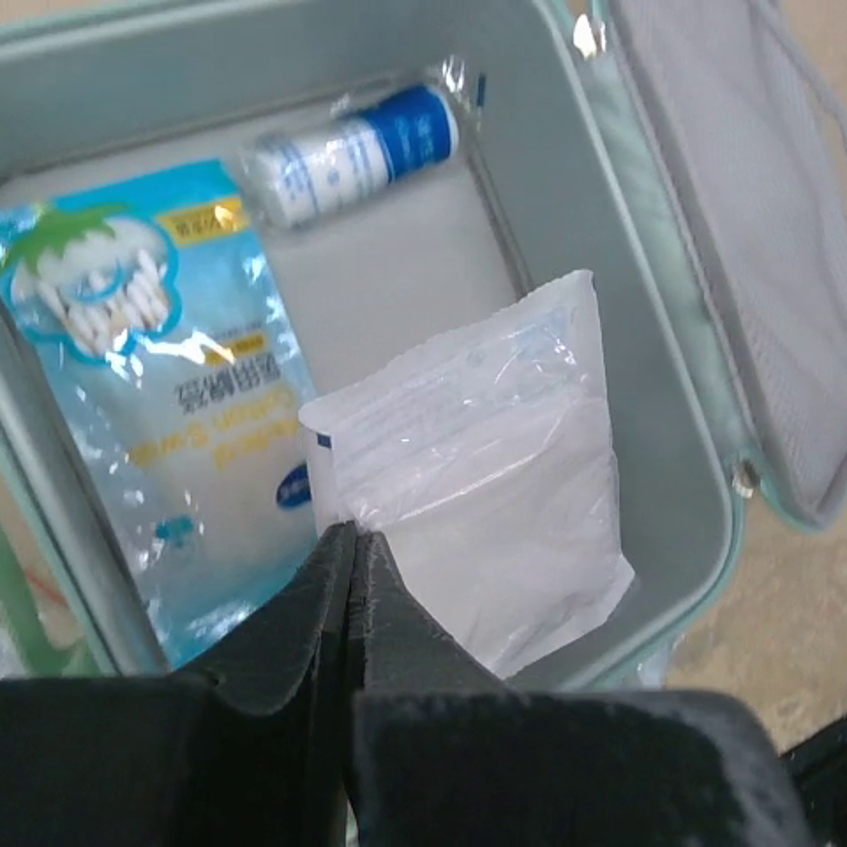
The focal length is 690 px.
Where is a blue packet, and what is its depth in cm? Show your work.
Pixel: (138, 286)
Opposite edges: (76, 441), (295, 337)
Size in the image = √((295 - 76)² + (441 - 337)²) = 242 px
Real size ≈ 8.9 cm
Depth = focal length × real size / size in the image = 690 × 8.9 / 242 = 25.4 cm
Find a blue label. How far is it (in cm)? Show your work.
Pixel: (412, 119)
Opposite edges: (395, 96), (427, 165)
Size in the image = √((427 - 395)² + (165 - 96)²) = 76 px
Real size ≈ 2.9 cm
Depth = focal length × real size / size in the image = 690 × 2.9 / 76 = 26.3 cm
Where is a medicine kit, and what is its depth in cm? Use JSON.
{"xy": [659, 145], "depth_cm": 25.1}
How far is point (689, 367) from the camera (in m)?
0.262
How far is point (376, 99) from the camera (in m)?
0.277
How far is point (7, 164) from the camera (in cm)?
23.5
